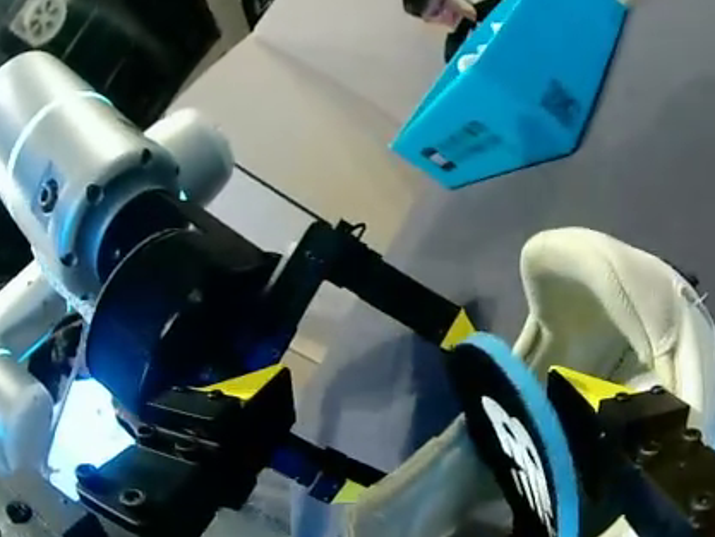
Estimate the distance between the camera and the surface at x=643, y=235. Roughly 0.6 feet.
Work out whether the surface at x=419, y=347 or the surface at x=285, y=100 is the more distant one. The surface at x=285, y=100.
From the camera's viewpoint, is the surface at x=187, y=261 closer in than the surface at x=345, y=194? Yes.
Give me the depth of the surface at x=155, y=84. Roughly 13.6 feet.
How far back from the lens is the surface at x=323, y=107? Roughly 5.6 feet.
Distance from the surface at x=155, y=84 to the surface at x=187, y=261? Roughly 18.5 feet.
Let me check the distance from the surface at x=323, y=107 to the surface at x=419, y=347. Roughly 5.2 feet.
